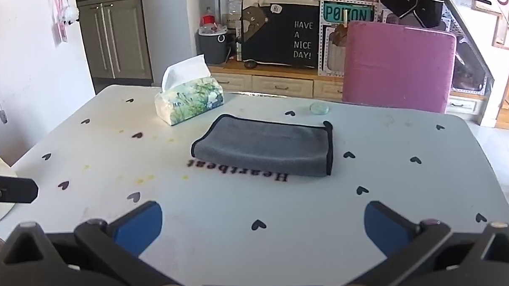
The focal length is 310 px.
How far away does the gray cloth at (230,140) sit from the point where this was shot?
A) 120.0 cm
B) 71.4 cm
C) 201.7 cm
B
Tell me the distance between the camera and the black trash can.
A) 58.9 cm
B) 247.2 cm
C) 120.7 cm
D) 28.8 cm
B
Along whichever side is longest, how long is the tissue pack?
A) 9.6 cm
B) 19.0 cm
B
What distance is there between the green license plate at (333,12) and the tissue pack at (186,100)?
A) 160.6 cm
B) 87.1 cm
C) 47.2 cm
A
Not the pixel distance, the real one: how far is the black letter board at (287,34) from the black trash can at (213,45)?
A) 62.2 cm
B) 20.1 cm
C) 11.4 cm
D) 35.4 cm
A
